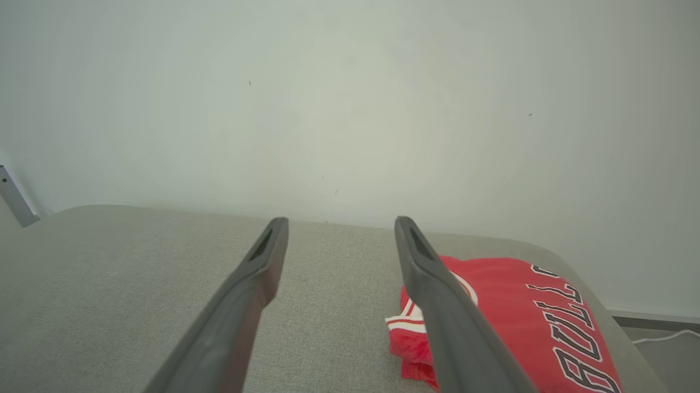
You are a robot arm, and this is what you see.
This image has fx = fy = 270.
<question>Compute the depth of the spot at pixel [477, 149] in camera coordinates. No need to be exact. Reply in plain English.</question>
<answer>The range from the camera to the spot at pixel [477, 149] is 54 cm.</answer>
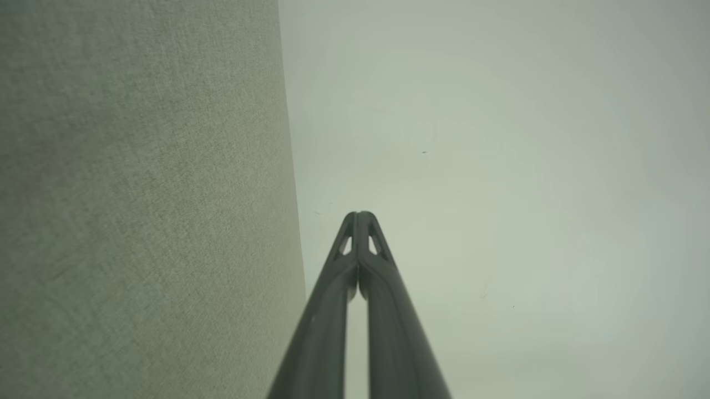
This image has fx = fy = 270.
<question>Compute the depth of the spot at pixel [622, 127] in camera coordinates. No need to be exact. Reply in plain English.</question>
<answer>The range from the camera to the spot at pixel [622, 127] is 47 cm.</answer>
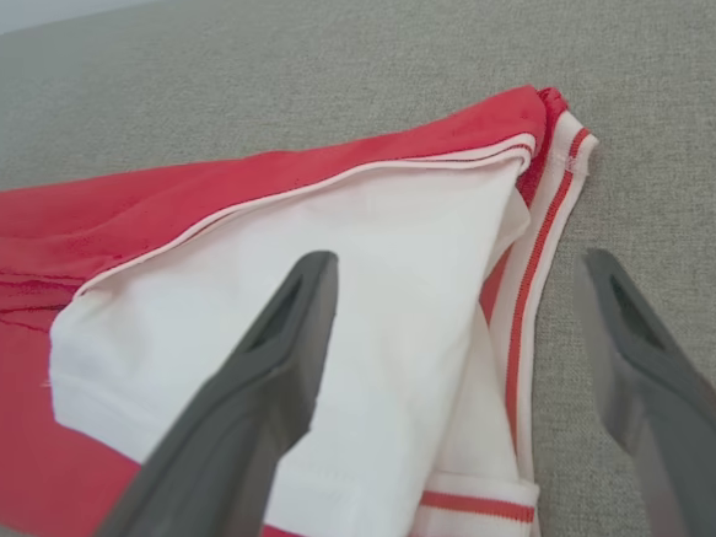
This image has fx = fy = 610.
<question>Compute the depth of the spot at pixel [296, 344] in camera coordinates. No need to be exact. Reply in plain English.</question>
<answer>The range from the camera to the spot at pixel [296, 344] is 9 cm.</answer>
